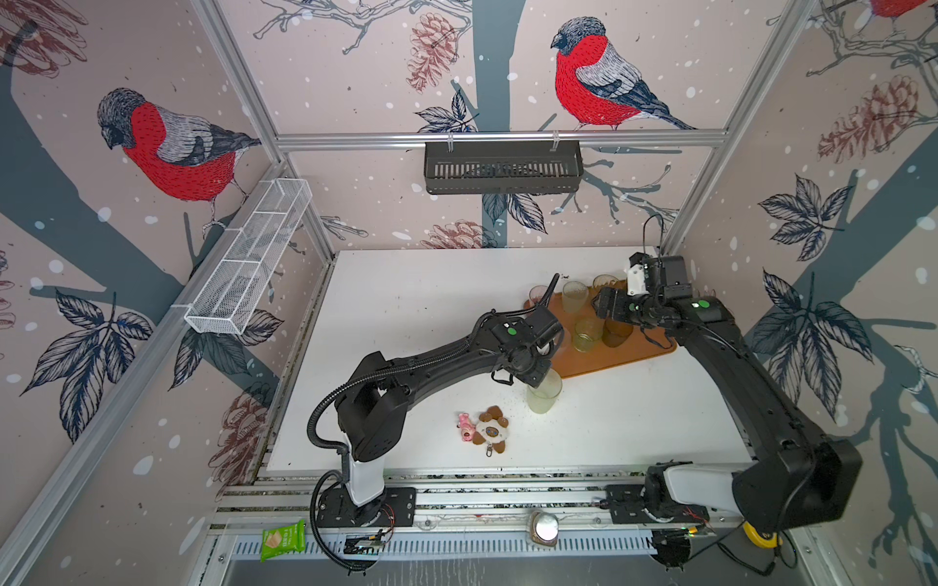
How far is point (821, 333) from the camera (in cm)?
68.8
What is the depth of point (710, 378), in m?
0.517
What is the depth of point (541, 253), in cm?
124.1
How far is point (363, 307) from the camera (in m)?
1.084
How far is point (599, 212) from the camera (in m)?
1.157
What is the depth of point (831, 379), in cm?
67.2
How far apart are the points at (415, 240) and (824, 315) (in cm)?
106.7
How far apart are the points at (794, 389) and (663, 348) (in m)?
0.373
